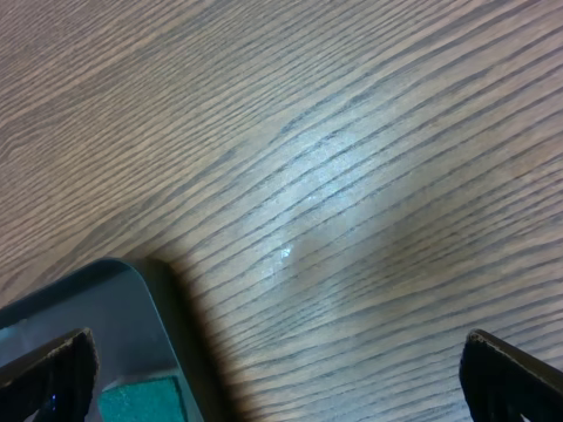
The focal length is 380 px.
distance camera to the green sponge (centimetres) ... 24.5
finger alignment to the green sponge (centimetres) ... 8.5 to the left, then 14.3 down
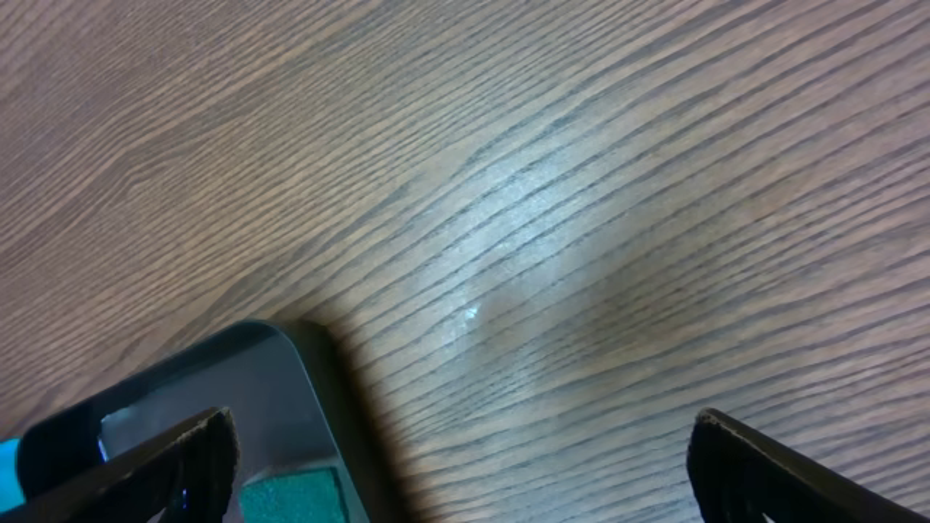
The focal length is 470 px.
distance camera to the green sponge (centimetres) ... 24.4
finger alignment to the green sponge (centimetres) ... 8.5 to the left, then 14.3 down
